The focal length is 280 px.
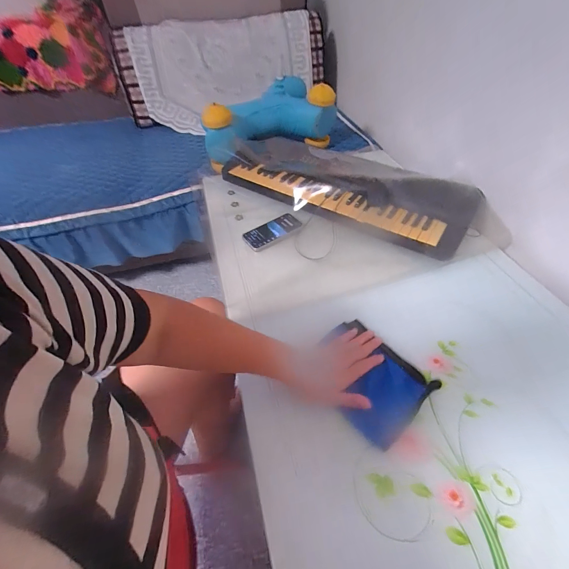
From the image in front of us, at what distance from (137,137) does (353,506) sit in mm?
1609

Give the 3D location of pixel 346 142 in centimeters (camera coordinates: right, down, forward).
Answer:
(26.9, -62.3, 123.3)

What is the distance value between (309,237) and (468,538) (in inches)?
24.65

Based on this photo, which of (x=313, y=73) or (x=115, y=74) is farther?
(x=313, y=73)

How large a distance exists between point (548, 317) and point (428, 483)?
0.425 meters

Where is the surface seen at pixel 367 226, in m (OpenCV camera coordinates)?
(0.224, -0.157, 0.754)

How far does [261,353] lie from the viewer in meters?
0.445

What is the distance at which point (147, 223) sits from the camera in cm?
107.5

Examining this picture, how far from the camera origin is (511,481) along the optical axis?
1.309 ft

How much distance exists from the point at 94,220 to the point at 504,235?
127.9 cm

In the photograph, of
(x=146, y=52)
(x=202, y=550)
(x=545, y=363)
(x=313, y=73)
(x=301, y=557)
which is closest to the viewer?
(x=301, y=557)

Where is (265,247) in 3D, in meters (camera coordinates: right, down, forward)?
(-0.051, -0.099, 0.746)

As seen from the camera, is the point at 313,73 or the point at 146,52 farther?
the point at 313,73

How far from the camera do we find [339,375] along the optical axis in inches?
18.31

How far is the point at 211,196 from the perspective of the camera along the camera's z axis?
0.933 m

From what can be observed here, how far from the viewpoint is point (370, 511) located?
0.395 metres

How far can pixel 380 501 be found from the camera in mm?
399

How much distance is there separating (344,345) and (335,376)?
0.071m

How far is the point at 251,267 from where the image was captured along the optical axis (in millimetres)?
677

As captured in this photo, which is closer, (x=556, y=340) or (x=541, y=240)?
(x=556, y=340)

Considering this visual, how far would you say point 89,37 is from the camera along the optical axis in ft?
3.719

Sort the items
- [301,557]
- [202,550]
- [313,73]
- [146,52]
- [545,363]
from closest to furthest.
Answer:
1. [301,557]
2. [545,363]
3. [202,550]
4. [146,52]
5. [313,73]

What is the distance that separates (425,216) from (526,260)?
0.308m
